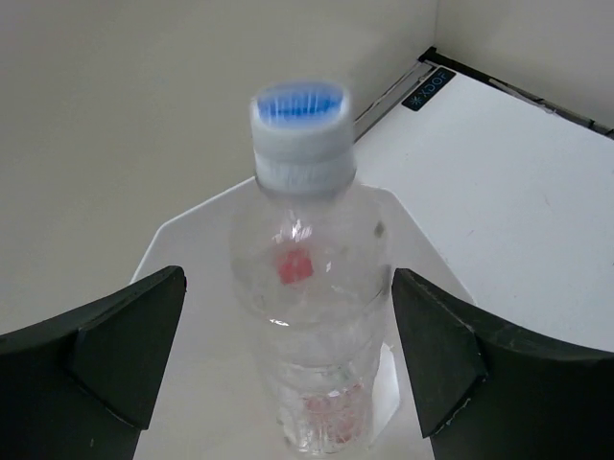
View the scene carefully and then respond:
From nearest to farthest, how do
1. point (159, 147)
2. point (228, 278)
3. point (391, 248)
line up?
point (391, 248) < point (228, 278) < point (159, 147)

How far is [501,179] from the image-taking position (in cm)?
53.6

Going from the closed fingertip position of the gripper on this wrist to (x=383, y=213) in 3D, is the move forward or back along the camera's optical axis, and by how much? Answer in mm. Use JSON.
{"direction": "forward", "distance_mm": 99}

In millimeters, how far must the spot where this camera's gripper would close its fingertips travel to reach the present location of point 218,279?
169

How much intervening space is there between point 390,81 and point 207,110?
1.225 feet

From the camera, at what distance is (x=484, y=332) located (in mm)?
81

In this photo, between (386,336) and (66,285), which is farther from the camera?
(386,336)

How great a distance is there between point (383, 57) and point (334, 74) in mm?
118

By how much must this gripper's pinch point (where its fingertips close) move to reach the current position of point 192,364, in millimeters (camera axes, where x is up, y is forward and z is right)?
(-85, 143, -78)

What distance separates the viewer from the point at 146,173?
1.341ft

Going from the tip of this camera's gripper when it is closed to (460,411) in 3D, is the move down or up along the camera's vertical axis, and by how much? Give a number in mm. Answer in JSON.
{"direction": "down", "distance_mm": 23}

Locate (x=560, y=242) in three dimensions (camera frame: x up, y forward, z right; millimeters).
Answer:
(-12, 480, 336)

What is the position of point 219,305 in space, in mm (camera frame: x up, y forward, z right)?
(-60, 317, -68)

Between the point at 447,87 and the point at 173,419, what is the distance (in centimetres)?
63.0

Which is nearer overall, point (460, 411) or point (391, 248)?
point (460, 411)

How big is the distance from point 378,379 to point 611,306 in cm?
28.5

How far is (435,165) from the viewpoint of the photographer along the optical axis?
1.872 ft

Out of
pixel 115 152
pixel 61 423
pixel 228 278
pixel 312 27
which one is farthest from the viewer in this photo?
pixel 312 27

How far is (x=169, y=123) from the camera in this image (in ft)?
1.28

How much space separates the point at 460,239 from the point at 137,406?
482 mm

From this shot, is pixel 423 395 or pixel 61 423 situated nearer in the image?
pixel 61 423

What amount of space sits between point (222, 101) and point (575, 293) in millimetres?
476

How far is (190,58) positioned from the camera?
36.5 cm

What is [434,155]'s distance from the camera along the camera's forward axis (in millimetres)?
579

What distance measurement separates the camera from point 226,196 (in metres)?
0.26

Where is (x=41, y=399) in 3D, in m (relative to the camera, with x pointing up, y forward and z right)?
(-0.032, 0.072, -0.050)

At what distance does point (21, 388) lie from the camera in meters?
0.07
